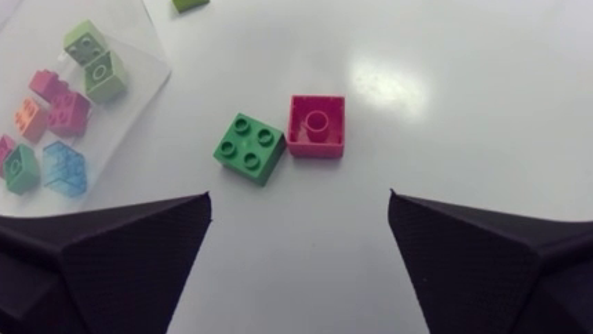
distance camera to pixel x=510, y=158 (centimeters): 17.8
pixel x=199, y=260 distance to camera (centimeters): 18.1
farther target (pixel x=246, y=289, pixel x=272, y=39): pixel x=272, y=39
